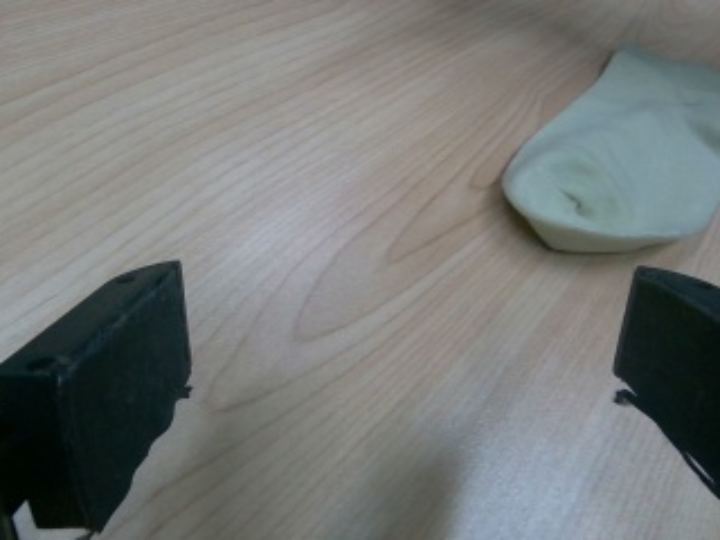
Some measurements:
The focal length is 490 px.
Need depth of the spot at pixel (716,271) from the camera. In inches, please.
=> 7
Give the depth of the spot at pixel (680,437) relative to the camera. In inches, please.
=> 3
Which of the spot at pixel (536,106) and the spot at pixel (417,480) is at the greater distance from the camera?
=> spot at pixel (536,106)
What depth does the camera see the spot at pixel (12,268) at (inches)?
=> 5
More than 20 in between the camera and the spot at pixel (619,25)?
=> Nope.
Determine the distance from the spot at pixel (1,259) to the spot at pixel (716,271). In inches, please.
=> 9
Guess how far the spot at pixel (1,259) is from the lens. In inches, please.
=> 5
